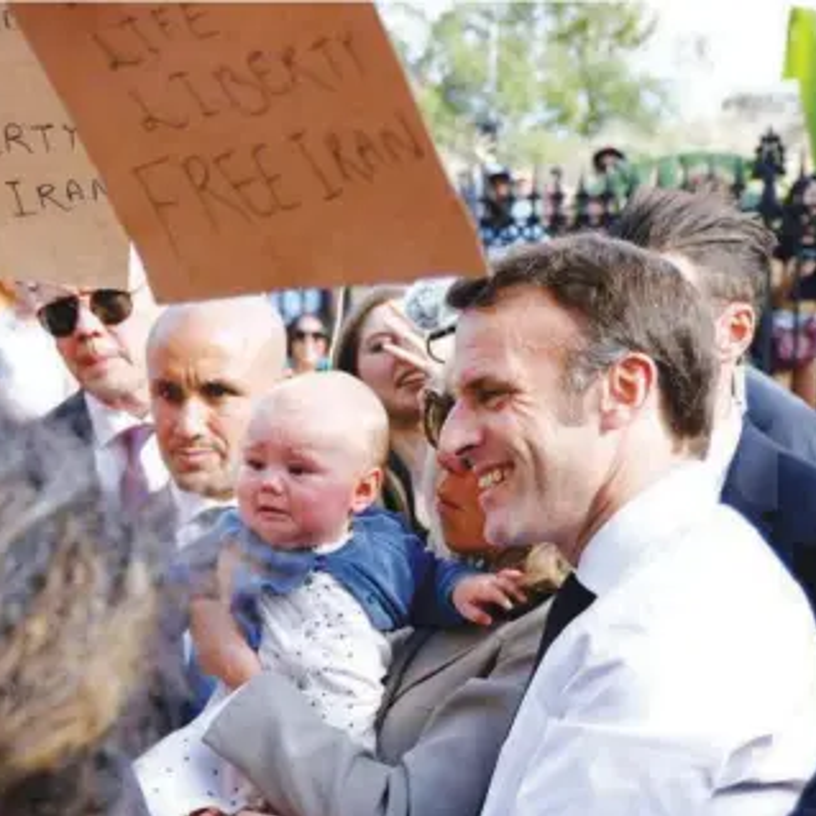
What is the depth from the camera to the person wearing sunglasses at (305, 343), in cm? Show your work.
Edges: (308, 313), (308, 371)
Actual span across the line of sight ~ 22.0 cm
Apparent span = 371 - 313 = 58 px
Focal length ~ 2030 px
Depth = focal length * actual span / apparent span = 2030 * 22.0 / 58 = 770.0 cm
